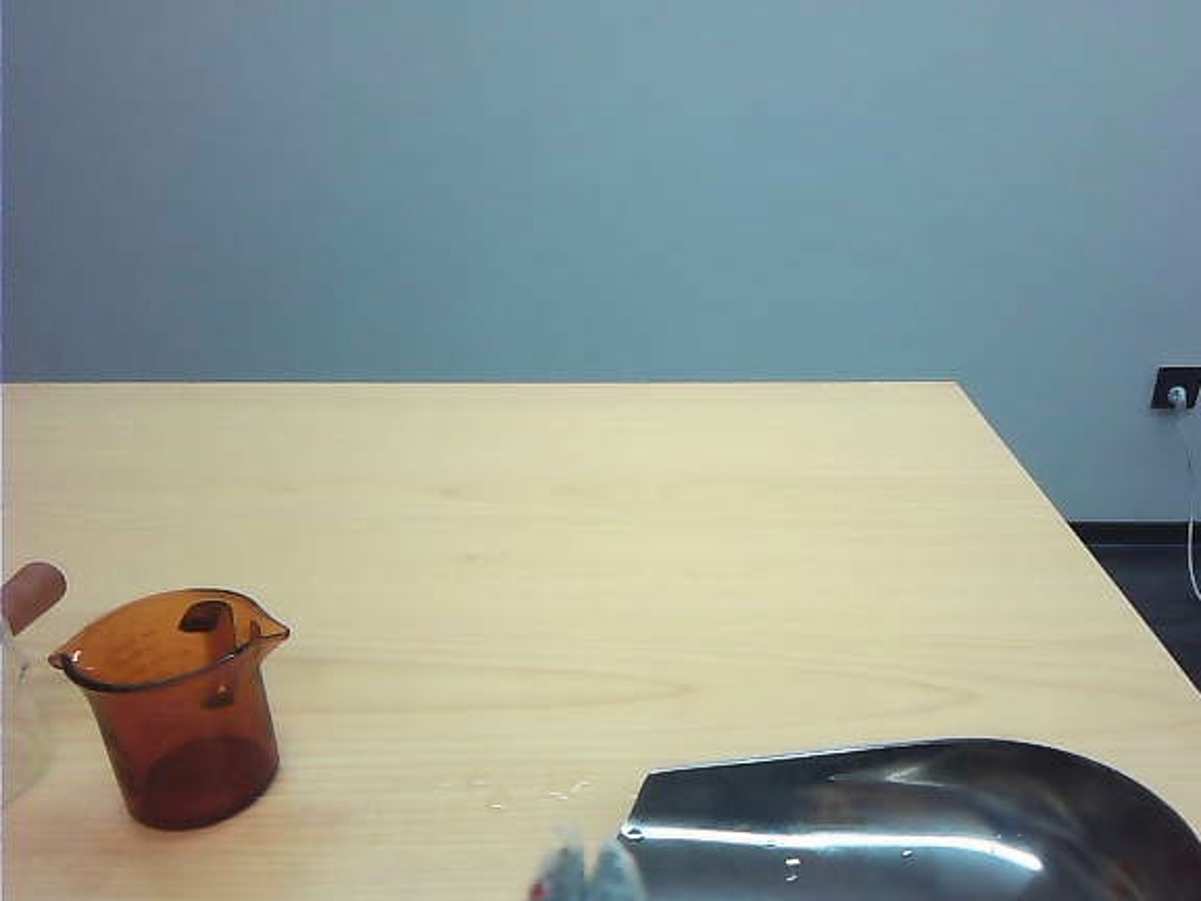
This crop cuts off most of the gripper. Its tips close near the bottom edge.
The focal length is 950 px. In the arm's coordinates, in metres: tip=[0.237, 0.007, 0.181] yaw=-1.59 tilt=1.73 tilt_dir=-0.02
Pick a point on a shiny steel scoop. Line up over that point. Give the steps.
Shiny steel scoop: pixel (939, 864)
Where the gripper would land: below the image
Error right in the image ≈ 0.079 m
Error up in the image ≈ 0.138 m
Image right, in the arm's axes = (cos(yaw), sin(yaw)) = (cos(-1.59), sin(-1.59)) = (-0.019, -1.000)
Image up, in the arm's axes = (-sin(yaw), cos(yaw)) = (1.000, -0.019)
Move = error right × image right + error up × image up = 0.079 × (-0.019, -1.000) + 0.138 × (1.000, -0.019) = (0.136, -0.082) m
New position = tip + move = (0.237, 0.007) + (0.136, -0.082) = (0.373, -0.075) m
Length of the move = √(0.136² + (-0.082)²) = 0.159 m
Lined up to begin with (within 0.02 m)? 0.159 ≥ 0.02, so no
